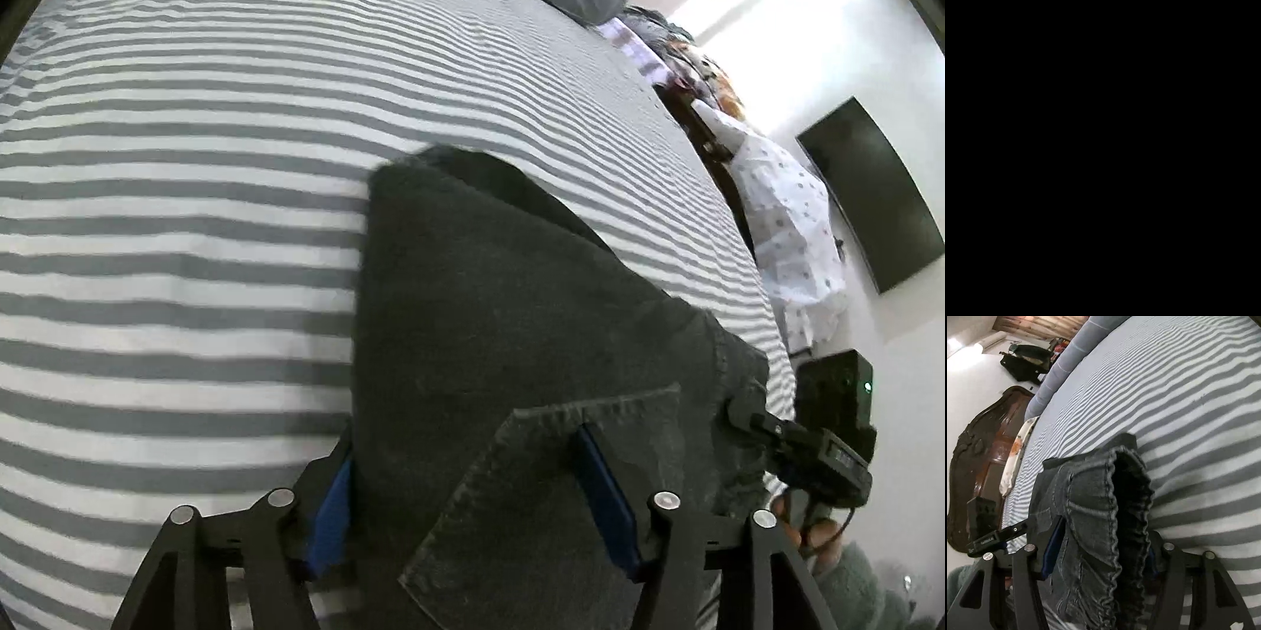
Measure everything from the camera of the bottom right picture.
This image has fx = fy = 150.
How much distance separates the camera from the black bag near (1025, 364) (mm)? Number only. 1579
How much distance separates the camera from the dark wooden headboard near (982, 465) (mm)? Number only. 1098
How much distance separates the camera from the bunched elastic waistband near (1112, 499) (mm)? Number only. 72
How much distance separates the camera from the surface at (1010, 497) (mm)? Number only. 796
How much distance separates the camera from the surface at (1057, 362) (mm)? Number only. 772
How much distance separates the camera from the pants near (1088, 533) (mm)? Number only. 83
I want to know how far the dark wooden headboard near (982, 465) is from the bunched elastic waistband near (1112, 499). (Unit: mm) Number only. 1573
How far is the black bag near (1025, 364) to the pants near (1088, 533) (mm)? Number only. 2542
